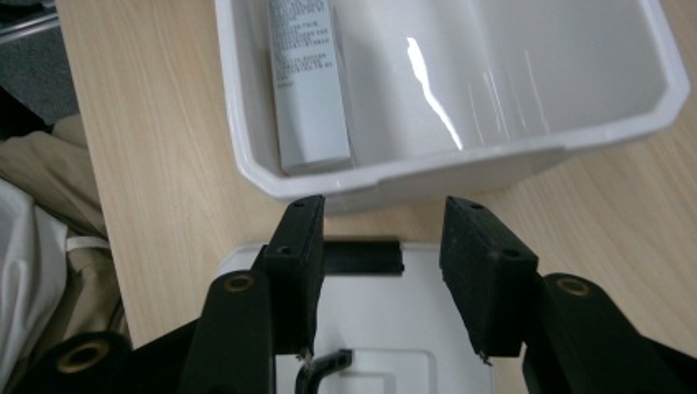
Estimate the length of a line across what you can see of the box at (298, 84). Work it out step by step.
True size ≈ 3.5 cm
Endpoints: (272, 87), (339, 80)
Size in the image = √((339 − 272)² + (87 − 80)²) = 67 px
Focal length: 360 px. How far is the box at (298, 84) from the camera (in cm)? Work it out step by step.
Distance = focal length × true size ÷ size in the image = 360 × 3.5 ÷ 67 = 18.8 cm
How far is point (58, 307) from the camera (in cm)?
33.2
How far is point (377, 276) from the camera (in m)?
0.226
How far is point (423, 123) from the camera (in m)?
0.275
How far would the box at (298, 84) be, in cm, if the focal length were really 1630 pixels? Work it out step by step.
Distance = focal length × true size ÷ size in the image = 1630 × 3.5 ÷ 67 = 85.1 cm
